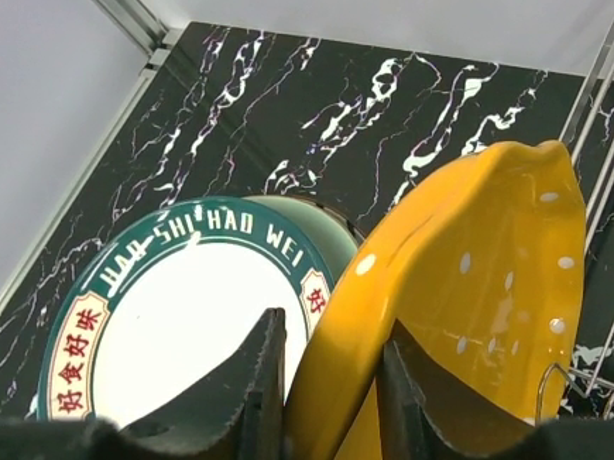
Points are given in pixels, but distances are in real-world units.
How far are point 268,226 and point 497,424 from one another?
0.892ft

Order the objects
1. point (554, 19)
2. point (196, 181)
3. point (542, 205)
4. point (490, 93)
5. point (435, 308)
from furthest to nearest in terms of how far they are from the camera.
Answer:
point (196, 181), point (490, 93), point (554, 19), point (542, 205), point (435, 308)

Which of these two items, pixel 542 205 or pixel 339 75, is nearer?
pixel 542 205

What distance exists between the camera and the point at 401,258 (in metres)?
0.134

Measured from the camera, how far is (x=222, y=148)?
20.35 inches

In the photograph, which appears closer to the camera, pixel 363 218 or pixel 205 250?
pixel 205 250

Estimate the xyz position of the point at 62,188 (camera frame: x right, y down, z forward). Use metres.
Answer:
(-0.283, -0.048, 0.660)

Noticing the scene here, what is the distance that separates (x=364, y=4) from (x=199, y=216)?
0.225m

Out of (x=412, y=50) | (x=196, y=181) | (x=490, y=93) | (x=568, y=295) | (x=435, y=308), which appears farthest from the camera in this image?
(x=196, y=181)

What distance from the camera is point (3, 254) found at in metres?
0.629

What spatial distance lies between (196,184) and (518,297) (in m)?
0.347

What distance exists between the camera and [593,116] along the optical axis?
1.129ft

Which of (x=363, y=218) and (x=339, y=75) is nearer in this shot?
(x=363, y=218)

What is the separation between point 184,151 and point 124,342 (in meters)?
0.233

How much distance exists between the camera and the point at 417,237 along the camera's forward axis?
14.0 cm

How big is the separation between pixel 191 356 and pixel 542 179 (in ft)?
0.746

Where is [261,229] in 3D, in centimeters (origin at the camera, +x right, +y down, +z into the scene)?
(-2.7, 0.0, 34.2)

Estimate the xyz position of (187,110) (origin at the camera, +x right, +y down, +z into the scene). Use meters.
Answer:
(-0.119, -0.118, 0.563)

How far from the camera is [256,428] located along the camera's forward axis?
79 millimetres

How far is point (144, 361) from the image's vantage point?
0.347m

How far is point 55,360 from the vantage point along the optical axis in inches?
14.01

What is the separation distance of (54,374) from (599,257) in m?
0.348

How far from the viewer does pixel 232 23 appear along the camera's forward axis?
0.588 m
